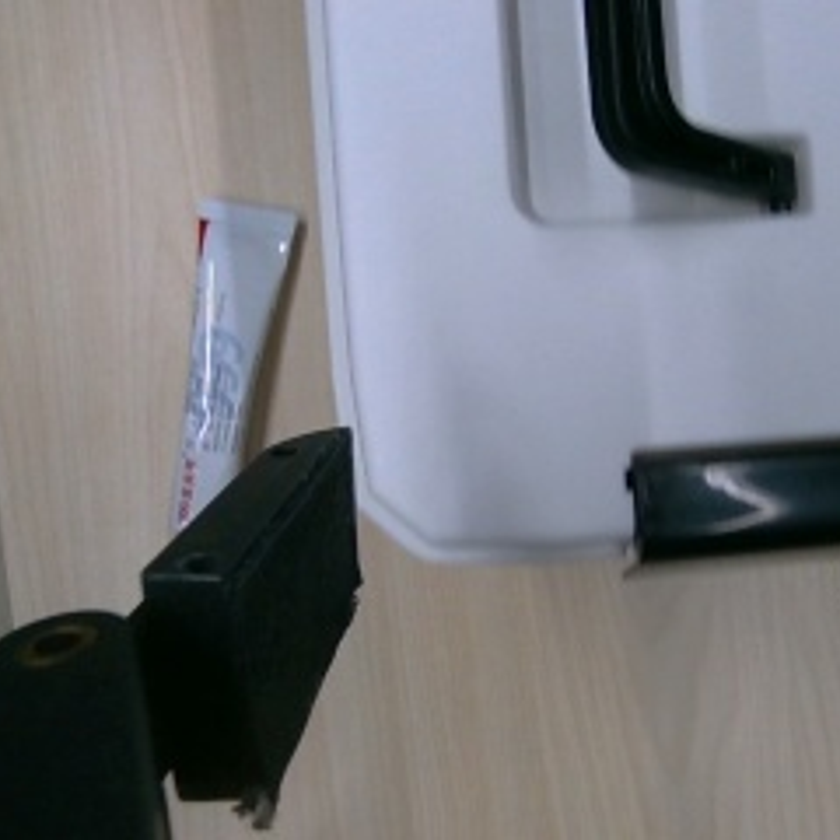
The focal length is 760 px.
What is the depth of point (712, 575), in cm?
30.0
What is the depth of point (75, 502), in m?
0.27
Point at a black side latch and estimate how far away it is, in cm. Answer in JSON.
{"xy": [768, 495], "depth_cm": 15.1}
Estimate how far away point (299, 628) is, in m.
0.08
